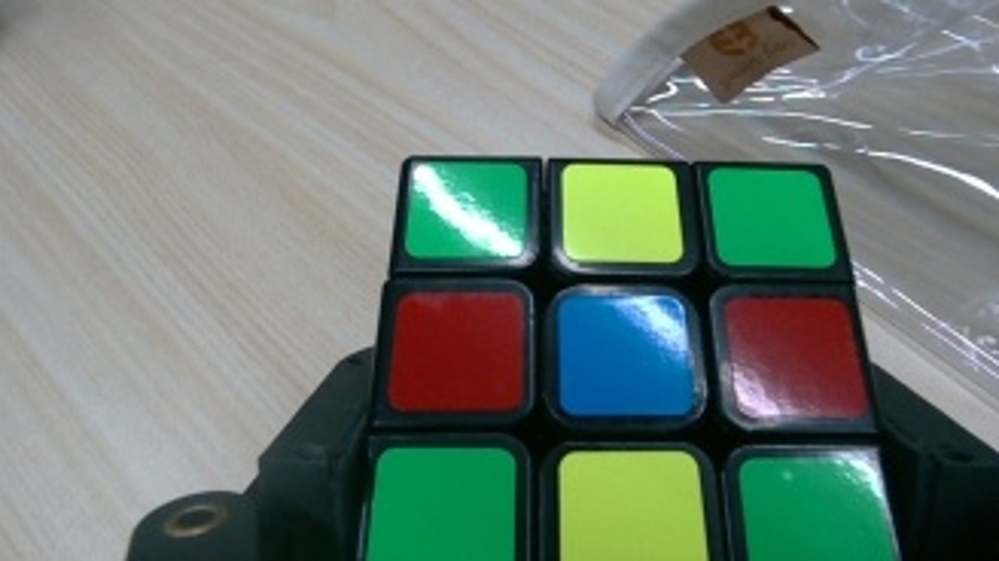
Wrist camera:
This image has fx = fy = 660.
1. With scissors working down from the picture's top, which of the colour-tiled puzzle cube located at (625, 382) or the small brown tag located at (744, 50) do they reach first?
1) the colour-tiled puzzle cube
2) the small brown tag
2) the small brown tag
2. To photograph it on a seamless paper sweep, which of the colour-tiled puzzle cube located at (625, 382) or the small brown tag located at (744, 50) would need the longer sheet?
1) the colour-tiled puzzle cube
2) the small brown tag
1) the colour-tiled puzzle cube
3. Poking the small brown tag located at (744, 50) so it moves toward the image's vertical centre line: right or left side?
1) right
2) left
1) right
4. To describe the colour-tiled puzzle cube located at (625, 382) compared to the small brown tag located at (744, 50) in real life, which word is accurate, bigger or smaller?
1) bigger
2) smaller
1) bigger
